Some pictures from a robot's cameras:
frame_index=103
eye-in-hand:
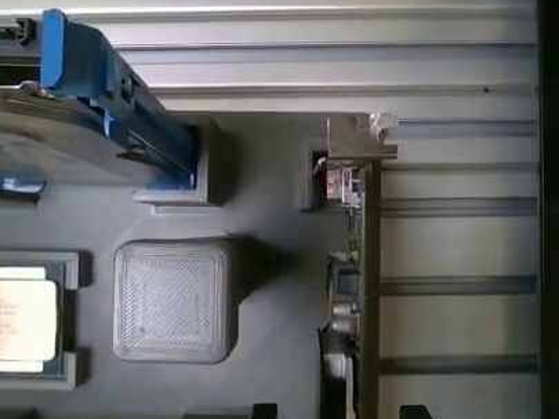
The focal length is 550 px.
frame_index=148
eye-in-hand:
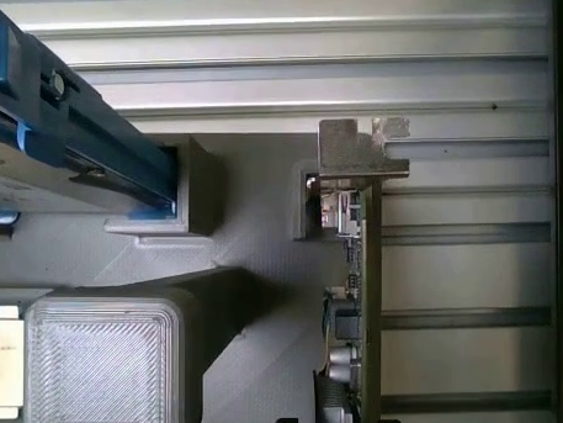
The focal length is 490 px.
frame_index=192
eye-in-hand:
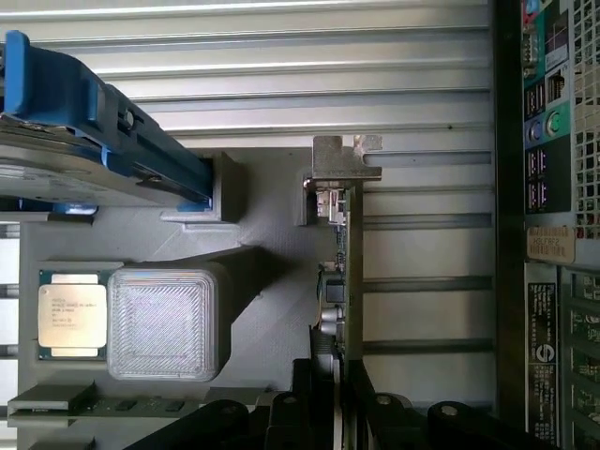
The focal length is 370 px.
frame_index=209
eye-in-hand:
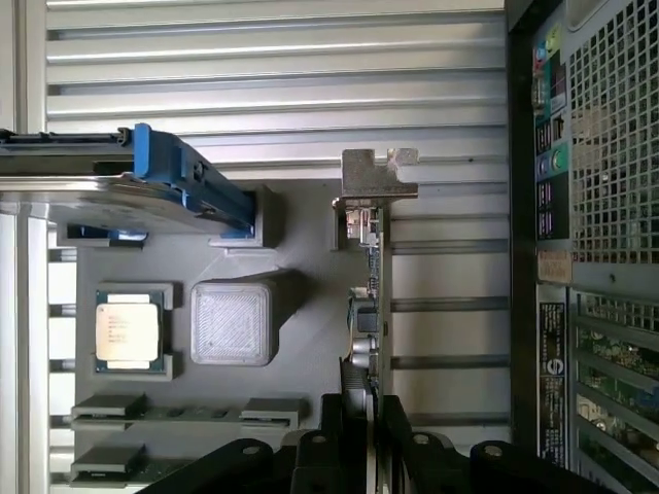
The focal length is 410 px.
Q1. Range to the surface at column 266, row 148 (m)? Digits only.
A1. 0.285

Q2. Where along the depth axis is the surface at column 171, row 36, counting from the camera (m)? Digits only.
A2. 0.290

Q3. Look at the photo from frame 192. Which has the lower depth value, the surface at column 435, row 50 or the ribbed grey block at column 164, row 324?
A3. ribbed grey block at column 164, row 324

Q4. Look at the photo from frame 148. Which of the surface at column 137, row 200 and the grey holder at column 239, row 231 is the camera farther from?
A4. grey holder at column 239, row 231

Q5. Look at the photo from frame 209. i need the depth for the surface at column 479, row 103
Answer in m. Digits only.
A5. 0.279

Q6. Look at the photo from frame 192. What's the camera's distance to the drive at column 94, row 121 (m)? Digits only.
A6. 0.085

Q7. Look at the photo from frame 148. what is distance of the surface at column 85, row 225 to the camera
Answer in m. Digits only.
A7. 0.227

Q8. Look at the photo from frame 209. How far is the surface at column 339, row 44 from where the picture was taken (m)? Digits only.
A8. 0.284

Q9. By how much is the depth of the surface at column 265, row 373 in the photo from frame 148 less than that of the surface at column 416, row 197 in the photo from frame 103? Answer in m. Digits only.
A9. 0.056

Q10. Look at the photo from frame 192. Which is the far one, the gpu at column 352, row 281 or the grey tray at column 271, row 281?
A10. grey tray

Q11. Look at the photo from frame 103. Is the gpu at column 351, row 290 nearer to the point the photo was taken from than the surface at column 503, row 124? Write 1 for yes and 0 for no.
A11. 1

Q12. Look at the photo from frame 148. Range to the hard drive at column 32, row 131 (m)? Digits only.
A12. 0.095

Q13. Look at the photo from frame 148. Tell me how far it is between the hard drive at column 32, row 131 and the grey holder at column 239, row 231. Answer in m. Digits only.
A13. 0.134

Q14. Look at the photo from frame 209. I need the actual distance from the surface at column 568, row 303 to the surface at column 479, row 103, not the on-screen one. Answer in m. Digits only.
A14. 0.145

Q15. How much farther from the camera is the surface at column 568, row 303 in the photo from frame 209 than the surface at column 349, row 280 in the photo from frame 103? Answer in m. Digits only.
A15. 0.059

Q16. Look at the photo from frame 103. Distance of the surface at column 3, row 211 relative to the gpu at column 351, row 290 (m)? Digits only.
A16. 0.184

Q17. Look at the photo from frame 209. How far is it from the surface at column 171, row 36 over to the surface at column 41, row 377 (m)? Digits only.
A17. 0.263

